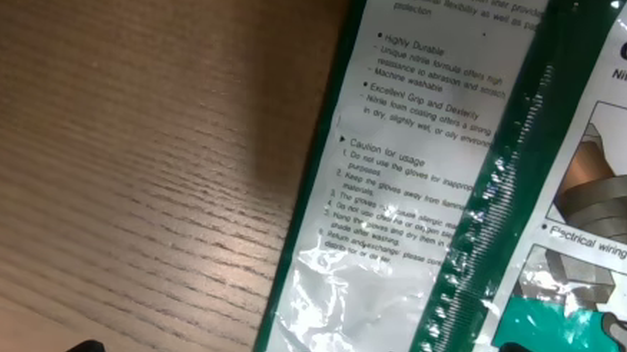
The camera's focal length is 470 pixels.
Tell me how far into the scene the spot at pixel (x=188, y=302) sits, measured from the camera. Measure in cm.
17.5 centimeters
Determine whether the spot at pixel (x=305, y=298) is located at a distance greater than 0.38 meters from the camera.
no
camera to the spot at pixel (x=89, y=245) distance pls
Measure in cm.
17.4 centimeters
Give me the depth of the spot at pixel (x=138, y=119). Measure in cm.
16.4 centimeters
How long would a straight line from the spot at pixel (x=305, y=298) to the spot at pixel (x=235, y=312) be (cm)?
3.1 centimeters
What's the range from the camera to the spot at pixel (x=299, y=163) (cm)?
16.4 centimeters
